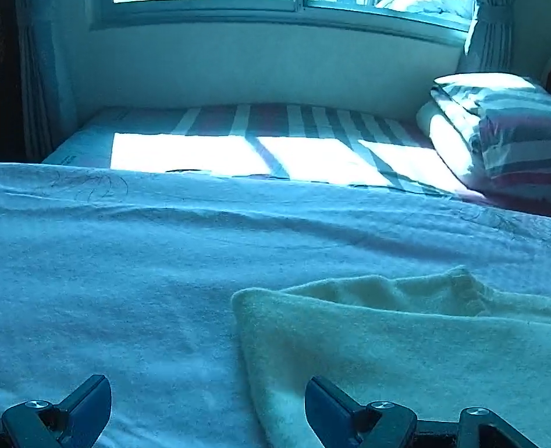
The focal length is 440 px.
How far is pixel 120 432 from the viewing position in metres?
0.157

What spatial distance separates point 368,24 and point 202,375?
1.801m

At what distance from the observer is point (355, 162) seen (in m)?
1.284

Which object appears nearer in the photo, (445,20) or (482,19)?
(482,19)

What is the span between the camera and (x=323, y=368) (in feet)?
0.652

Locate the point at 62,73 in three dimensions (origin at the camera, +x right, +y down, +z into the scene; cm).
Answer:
(-87.0, -67.2, 161.1)

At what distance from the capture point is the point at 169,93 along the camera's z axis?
1.777 metres

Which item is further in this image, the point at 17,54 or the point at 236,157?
the point at 17,54

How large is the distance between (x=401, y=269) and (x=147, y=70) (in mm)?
1717

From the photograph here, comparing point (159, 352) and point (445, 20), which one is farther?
point (445, 20)

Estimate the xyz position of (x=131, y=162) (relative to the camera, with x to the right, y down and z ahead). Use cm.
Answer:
(-40.3, -18.3, 118.4)

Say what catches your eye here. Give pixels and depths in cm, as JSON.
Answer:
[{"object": "cream sweater", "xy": [443, 361], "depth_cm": 21.1}]

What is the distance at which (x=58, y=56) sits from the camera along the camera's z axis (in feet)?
5.182

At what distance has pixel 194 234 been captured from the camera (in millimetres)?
295

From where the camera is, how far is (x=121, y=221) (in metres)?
0.303

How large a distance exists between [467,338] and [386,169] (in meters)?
1.088

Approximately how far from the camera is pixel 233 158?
124.8cm

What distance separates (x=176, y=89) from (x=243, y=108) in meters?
0.305
